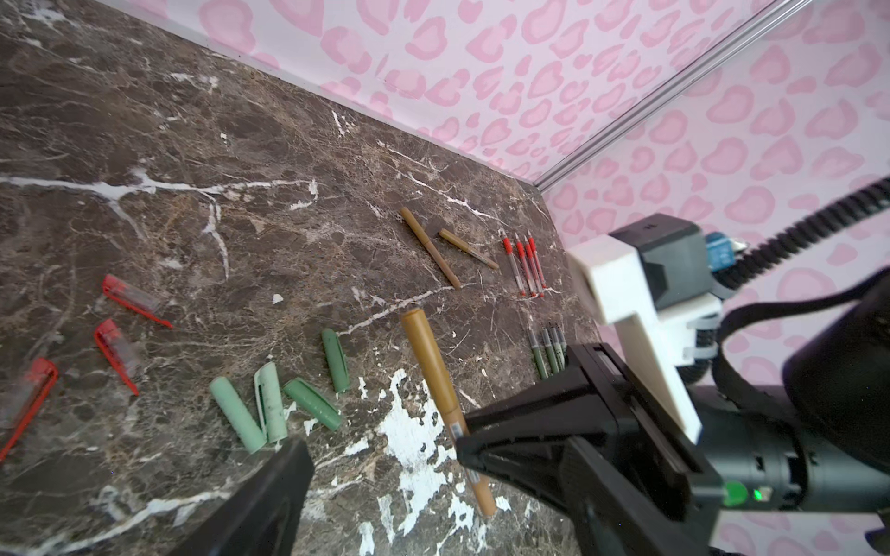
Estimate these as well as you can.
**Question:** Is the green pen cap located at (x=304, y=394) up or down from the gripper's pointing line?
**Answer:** Go down.

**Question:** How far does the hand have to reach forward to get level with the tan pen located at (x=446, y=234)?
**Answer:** About 40.9 centimetres.

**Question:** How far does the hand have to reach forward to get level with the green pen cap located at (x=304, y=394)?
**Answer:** It's 13.9 centimetres.

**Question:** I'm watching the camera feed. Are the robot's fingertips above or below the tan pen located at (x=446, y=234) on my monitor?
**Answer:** The robot's fingertips appear below the tan pen located at (x=446, y=234) in the photo.

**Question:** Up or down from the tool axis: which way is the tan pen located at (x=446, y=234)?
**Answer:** Move the gripper down.

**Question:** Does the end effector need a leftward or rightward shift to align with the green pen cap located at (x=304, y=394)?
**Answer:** That's left.

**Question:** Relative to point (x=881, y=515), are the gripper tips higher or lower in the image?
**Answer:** In the image, the gripper tips appear higher than point (x=881, y=515).

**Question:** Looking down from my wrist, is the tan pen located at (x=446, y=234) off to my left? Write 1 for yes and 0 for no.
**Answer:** 0

